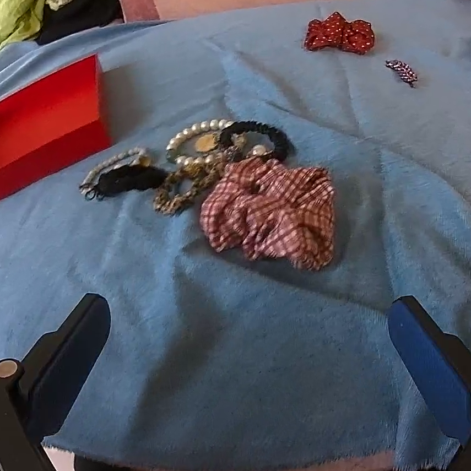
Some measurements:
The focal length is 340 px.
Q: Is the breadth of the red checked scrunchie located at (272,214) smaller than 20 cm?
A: yes
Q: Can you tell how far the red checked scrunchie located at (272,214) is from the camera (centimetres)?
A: 19.3 cm
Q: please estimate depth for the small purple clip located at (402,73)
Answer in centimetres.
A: 32.5 cm
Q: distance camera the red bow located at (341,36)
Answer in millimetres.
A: 370 mm
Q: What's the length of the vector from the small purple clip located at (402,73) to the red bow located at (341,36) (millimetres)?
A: 95 mm
